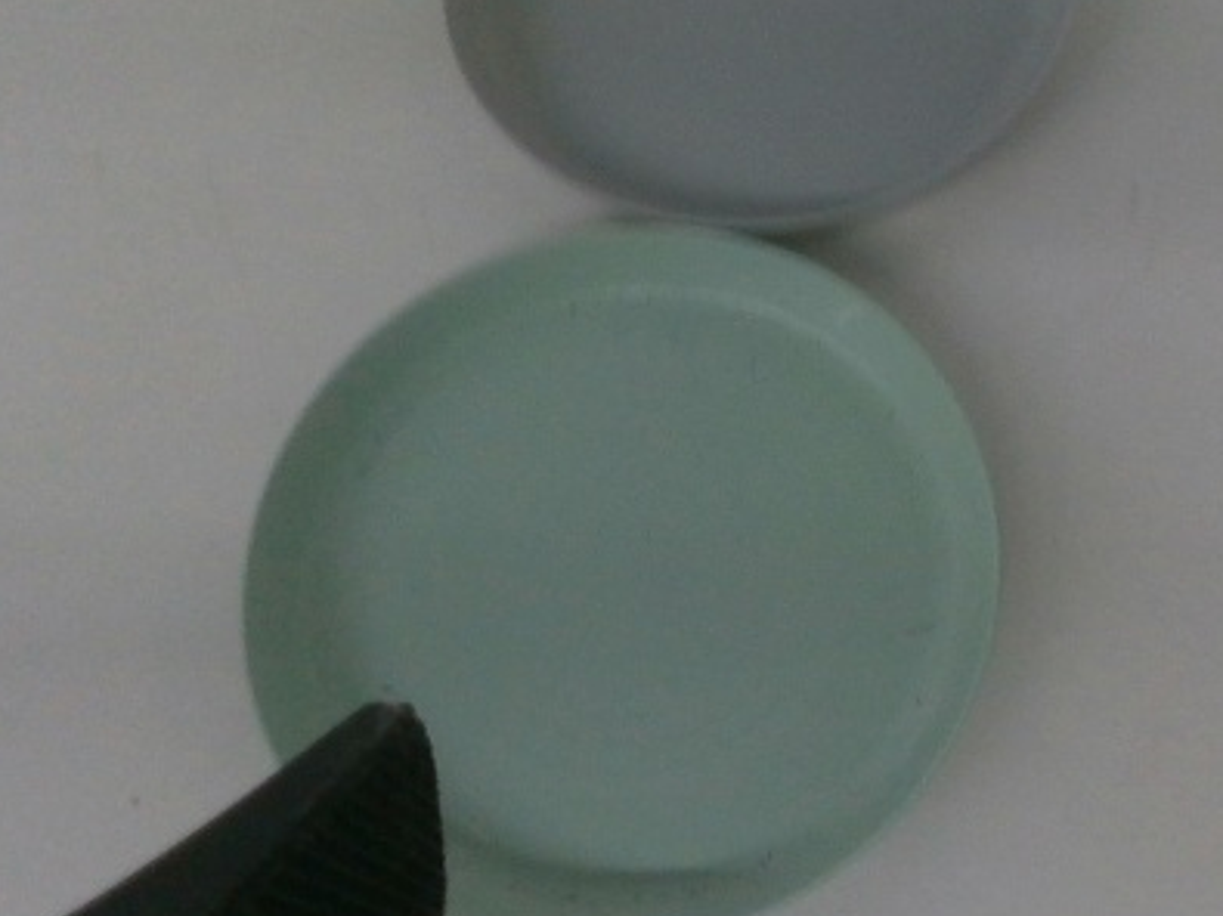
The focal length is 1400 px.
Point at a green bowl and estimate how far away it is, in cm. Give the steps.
Pixel: (630, 521)
Endpoints: (377, 335), (883, 822)
Span in pixels = sqrt((883 - 377)^2 + (822 - 335)^2) = 702 px
Real span ≈ 18.8 cm
Distance = focal length * real span / span in pixels = 1400 * 18.8 / 702 = 37.5 cm
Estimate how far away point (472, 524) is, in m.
0.371
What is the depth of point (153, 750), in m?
0.353
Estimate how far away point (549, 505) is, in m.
0.372
